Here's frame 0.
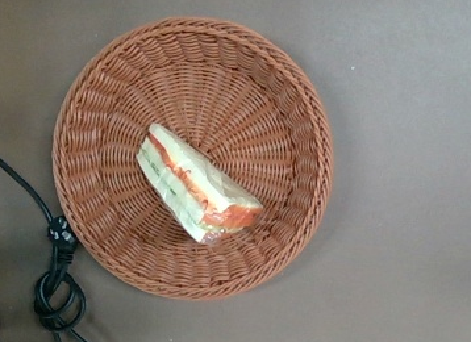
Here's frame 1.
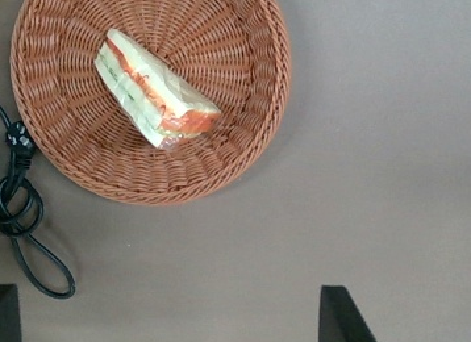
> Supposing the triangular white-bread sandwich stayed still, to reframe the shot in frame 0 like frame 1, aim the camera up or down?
down
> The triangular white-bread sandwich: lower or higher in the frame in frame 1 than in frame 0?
higher
